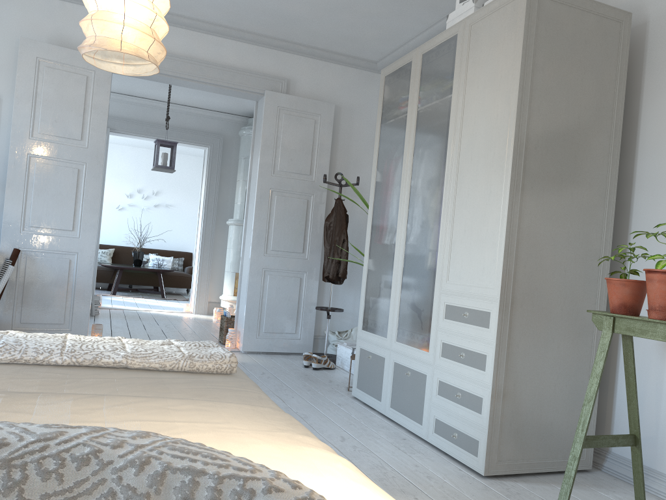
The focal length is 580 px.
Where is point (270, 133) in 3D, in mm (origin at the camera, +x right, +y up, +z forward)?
(-560, 1136, 5143)

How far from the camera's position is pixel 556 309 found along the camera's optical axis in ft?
8.59

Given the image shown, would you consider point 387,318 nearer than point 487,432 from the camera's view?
No

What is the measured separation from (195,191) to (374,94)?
7058 millimetres

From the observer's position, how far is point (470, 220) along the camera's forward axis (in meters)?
2.75

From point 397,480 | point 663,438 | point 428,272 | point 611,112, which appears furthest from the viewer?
point 428,272

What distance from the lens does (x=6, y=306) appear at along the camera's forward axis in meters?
4.35

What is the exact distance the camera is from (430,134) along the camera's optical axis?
5.68 metres

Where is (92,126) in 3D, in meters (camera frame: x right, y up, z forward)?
(-1.92, 1.07, 4.60)

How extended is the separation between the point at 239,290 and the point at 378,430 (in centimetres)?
268

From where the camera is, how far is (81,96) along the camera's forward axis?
4554mm

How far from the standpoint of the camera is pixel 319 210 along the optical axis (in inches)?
210

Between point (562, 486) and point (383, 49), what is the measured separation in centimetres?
407

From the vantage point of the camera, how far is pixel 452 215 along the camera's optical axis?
2.89 metres

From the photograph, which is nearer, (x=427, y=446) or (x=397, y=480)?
(x=397, y=480)

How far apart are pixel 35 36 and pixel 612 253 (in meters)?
4.42

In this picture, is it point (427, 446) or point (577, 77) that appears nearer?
point (577, 77)

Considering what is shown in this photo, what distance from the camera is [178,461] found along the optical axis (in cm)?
36

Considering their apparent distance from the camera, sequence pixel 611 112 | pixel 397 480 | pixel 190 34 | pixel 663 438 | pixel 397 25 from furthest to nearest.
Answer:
pixel 190 34 > pixel 397 25 > pixel 611 112 > pixel 663 438 > pixel 397 480

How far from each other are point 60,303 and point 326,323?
2299mm

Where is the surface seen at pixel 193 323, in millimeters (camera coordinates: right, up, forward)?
(-1665, -755, 6882)

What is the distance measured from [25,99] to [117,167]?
7.23m

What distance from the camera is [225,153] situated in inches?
319
